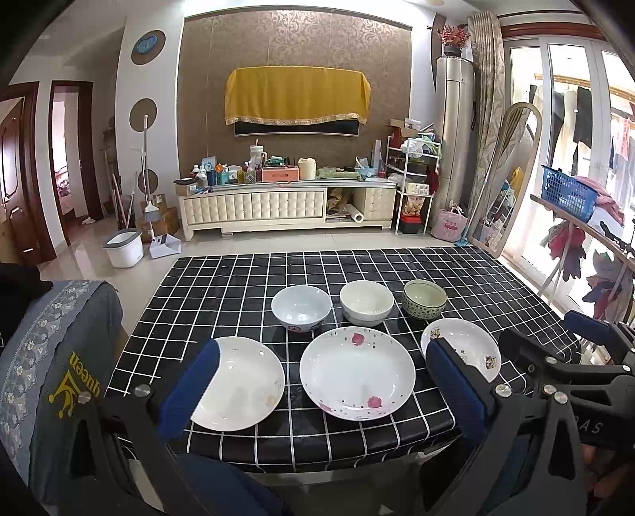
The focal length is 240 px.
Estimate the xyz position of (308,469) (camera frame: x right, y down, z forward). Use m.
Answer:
(-0.019, 0.297, 0.262)

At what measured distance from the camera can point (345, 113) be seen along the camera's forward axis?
67.81 inches

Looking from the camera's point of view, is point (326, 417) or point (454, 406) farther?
point (326, 417)

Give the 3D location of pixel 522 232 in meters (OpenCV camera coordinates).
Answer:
(1.705, -0.283, 1.533)

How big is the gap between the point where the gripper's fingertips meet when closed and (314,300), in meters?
0.369

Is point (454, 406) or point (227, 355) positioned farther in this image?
point (227, 355)

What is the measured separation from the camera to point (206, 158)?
5.771 ft

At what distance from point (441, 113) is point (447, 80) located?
0.331m

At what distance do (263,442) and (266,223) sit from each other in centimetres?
169.4

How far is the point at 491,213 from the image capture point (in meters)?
2.114

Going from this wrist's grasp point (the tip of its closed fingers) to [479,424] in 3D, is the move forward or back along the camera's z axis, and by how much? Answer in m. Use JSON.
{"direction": "back", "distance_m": 0.073}

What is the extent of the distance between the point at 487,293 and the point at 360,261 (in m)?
0.399

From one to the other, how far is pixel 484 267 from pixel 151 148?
97.54 inches

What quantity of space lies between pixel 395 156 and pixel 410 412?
202.2cm

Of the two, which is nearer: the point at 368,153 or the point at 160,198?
the point at 160,198

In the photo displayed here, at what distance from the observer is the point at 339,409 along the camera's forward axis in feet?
1.035

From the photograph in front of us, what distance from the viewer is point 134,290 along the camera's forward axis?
3.895ft

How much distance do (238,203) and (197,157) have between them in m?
0.657

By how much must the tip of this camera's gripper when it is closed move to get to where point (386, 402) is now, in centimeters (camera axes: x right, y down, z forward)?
(10.1, 17.6, 19.3)

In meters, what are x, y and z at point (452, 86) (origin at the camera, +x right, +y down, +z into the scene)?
(1.102, -1.501, 1.403)

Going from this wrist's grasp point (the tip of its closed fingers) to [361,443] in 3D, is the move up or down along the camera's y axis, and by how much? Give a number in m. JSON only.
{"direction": "down", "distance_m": 0.215}

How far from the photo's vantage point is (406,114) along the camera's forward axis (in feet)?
6.010

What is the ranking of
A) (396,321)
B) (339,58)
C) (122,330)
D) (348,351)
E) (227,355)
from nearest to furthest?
1. (227,355)
2. (348,351)
3. (396,321)
4. (122,330)
5. (339,58)

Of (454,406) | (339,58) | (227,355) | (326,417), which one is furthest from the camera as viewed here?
(339,58)

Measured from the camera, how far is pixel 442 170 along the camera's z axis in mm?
1797

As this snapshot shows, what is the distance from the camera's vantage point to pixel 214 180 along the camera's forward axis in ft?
5.254

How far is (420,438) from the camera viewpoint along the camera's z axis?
0.276 meters
